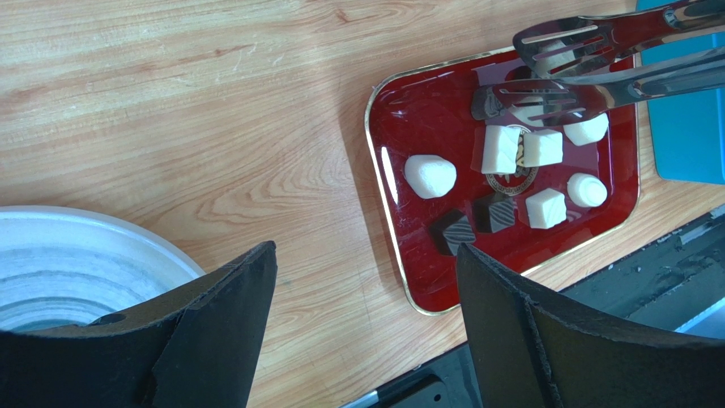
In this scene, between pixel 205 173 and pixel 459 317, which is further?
pixel 459 317

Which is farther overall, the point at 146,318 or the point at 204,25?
the point at 204,25

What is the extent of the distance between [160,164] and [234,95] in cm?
5.6

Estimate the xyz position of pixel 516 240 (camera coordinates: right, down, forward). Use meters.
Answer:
(0.122, 0.027, 0.301)

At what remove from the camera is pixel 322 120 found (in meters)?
0.229

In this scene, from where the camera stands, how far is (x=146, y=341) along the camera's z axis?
0.062 m

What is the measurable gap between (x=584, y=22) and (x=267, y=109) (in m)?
0.176

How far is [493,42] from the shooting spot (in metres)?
0.265

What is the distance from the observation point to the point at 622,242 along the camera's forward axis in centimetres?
35.9

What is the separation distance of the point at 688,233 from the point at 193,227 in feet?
1.594

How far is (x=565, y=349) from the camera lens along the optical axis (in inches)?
2.63

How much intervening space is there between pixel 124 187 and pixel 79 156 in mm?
25

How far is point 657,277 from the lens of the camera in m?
0.386

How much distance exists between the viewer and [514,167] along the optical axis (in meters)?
0.271

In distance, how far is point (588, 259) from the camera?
344mm

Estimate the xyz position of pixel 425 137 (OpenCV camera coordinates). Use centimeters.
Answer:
(4.0, -4.8, 25.5)

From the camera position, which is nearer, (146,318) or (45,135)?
(146,318)

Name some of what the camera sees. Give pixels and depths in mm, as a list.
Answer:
- white dish (76, 264): 184 mm
- chocolate (455, 231): 260 mm
- red tray (425, 127): 253 mm
